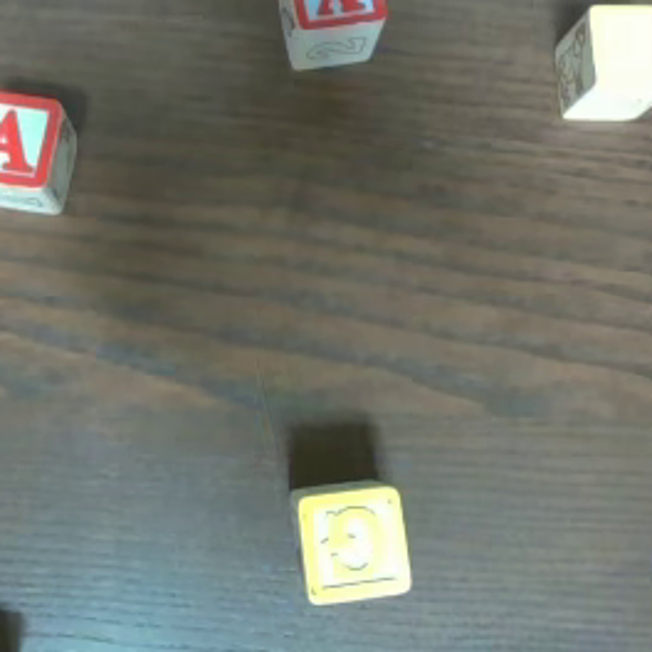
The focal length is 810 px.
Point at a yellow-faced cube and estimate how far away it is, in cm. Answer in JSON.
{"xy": [344, 514], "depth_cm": 23.2}
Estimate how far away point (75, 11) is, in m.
0.292
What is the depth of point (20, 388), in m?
0.265
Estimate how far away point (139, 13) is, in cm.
29.3
